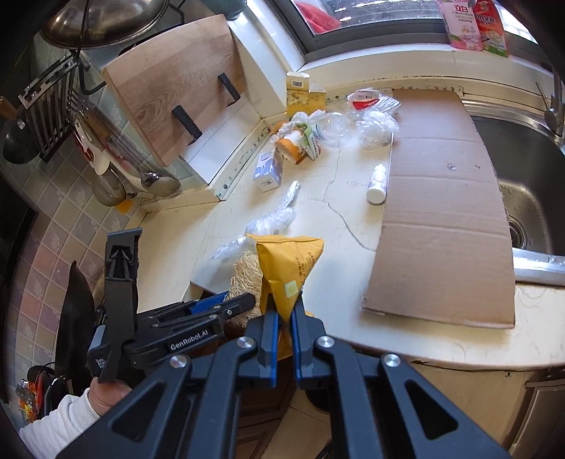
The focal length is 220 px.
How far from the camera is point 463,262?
0.16 metres

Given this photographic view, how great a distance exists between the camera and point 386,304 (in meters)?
0.18

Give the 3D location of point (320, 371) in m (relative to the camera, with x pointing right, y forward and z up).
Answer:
(0.014, 0.067, -0.046)

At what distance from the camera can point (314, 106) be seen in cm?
42.0

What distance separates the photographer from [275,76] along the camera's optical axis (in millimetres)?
434

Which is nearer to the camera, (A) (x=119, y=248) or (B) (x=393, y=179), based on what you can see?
(A) (x=119, y=248)

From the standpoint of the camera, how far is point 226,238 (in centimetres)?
37.2

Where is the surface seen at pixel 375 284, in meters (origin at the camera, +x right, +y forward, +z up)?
(0.092, 0.200, -0.041)

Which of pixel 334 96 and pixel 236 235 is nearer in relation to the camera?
pixel 236 235

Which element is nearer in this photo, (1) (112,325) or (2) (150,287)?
(1) (112,325)

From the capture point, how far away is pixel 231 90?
0.38 m

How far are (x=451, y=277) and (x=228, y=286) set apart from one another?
0.934 feet

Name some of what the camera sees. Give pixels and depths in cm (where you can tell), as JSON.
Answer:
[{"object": "white sleeve", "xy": [60, 424]}, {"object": "yellow packet", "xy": [288, 268], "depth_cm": 11.5}, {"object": "flat cardboard sheet", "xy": [441, 212], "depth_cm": 19.6}]

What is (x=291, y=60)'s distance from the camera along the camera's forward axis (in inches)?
17.85

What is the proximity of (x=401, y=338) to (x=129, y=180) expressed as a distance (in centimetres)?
64.0

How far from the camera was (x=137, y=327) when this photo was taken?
13.4 centimetres

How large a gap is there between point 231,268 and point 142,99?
31.2cm

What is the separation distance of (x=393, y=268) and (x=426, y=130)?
0.26m
